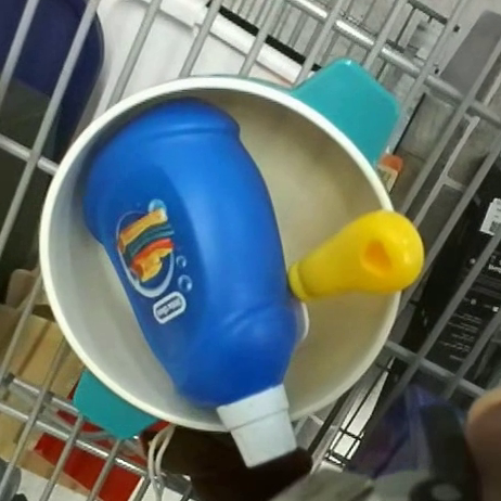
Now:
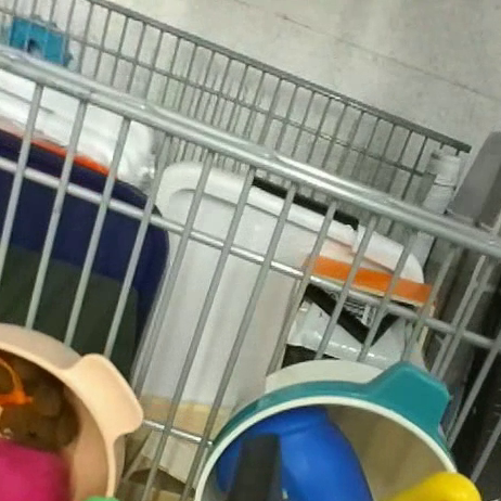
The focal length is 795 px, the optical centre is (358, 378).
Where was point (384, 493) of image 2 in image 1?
[299, 253]
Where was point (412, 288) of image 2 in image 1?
hidden
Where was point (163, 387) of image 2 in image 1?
hidden
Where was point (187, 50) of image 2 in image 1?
out of view
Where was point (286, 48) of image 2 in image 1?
out of view
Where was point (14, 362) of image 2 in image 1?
out of view
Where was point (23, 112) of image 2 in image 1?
out of view
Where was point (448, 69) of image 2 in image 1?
out of view
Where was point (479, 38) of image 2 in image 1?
out of view
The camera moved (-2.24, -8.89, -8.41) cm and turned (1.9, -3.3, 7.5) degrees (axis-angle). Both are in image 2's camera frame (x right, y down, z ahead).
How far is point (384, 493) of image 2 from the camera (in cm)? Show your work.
Match in image 1: (299, 253)
Lens distortion: small
Without the rotation = (299, 253) rotated by (-1.9, 3.3, -7.5) degrees = (331, 286)
Disparity in y = 286 - 493 = -207 px
Pixels from centre = 286 - 378 = -92 px
Depth = (focal length × move down - pixels from centre × move ahead) / disparity = (795 × (-8.89) - (-92) × (-8.41)) / (-207) = (-7067.55 - 773.72) / (-207) = -7841.27 / (-207) = 37.9 cm
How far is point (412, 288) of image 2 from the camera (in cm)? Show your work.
Match in image 1: hidden, so can't triangulate
Depth by eye ≈ 77.7 cm
